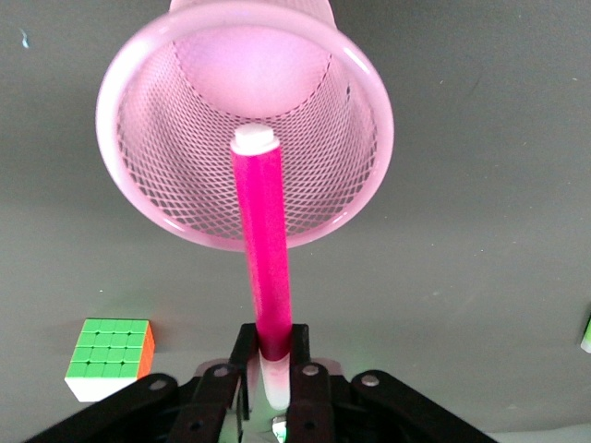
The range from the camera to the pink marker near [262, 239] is 11 cm.
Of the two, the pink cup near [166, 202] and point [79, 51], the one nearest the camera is the pink cup near [166, 202].
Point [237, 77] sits 18 cm from the camera.
